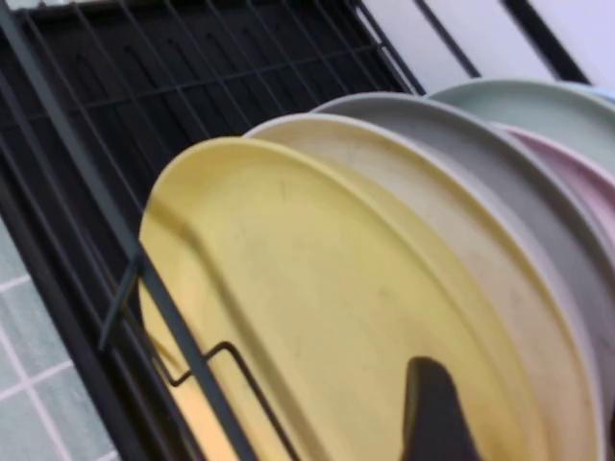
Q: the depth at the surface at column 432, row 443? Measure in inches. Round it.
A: roughly 3 inches
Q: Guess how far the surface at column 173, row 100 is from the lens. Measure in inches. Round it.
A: roughly 13 inches
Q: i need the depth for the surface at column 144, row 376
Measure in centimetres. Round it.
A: roughly 28 centimetres
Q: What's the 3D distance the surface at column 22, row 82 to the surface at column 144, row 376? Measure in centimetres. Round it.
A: roughly 17 centimetres
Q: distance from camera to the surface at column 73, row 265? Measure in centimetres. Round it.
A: roughly 28 centimetres
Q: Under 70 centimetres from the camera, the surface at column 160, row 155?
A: yep
